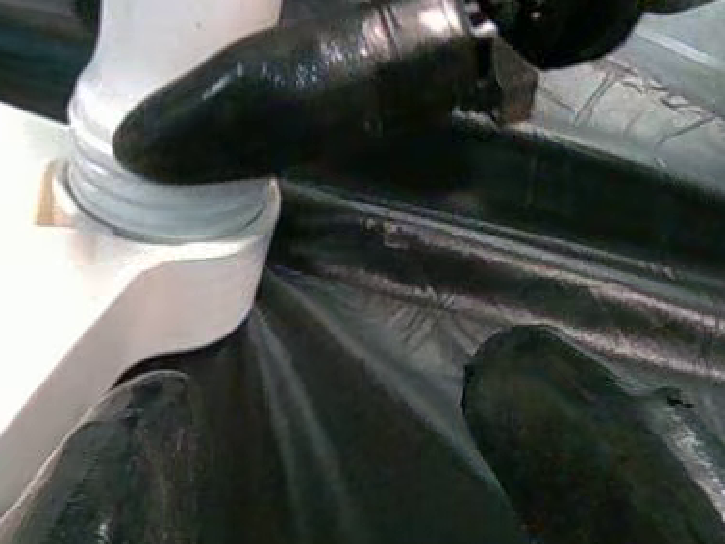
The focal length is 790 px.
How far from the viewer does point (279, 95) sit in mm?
130

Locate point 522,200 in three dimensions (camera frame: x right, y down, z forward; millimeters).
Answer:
(52, -23, 268)

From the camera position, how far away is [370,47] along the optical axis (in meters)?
0.132

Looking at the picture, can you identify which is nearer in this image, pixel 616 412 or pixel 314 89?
pixel 616 412

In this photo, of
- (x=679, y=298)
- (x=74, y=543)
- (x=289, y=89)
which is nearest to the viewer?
(x=74, y=543)

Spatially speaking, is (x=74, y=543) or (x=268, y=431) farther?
(x=268, y=431)

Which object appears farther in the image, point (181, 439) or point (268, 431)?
point (268, 431)

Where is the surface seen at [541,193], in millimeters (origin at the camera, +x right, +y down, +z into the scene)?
(59, -26, 273)

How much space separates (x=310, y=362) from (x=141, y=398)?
118 mm

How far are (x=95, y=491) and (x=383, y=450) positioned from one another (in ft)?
0.404

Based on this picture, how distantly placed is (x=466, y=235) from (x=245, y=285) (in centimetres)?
9.0

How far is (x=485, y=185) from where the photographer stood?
267 millimetres

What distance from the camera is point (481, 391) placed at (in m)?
0.103

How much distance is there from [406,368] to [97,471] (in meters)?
0.143

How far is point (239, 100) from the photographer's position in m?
0.131

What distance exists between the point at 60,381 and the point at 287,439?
0.058m

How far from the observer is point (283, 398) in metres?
0.191

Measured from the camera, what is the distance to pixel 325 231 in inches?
9.33

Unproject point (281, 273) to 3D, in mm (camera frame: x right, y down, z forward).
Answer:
(-23, 1, 223)

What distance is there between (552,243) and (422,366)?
0.074 meters

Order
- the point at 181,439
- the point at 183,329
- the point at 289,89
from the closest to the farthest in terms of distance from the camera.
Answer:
the point at 181,439 → the point at 289,89 → the point at 183,329

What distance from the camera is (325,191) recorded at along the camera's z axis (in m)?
0.245

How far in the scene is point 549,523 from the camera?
0.276 feet
